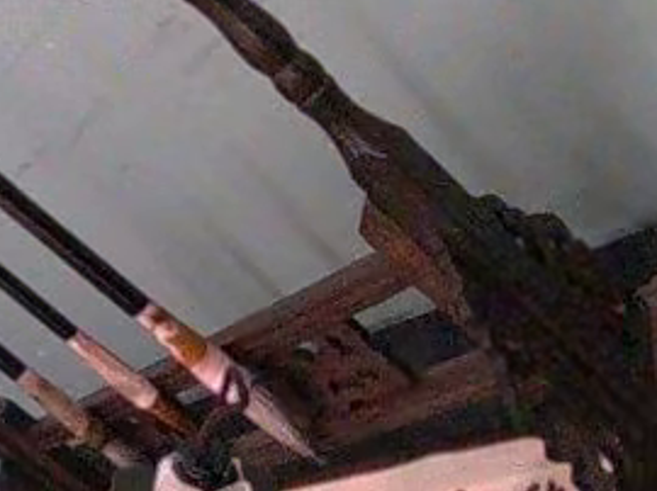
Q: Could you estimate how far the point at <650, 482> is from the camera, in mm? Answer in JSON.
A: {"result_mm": 273}
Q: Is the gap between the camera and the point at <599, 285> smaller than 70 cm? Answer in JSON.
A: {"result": true}
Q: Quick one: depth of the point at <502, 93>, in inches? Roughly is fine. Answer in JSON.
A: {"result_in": 14}
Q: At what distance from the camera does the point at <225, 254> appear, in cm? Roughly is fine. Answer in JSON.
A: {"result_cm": 48}
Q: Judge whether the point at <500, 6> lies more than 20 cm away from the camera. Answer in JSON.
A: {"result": true}
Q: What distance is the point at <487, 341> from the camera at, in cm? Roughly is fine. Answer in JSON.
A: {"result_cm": 25}
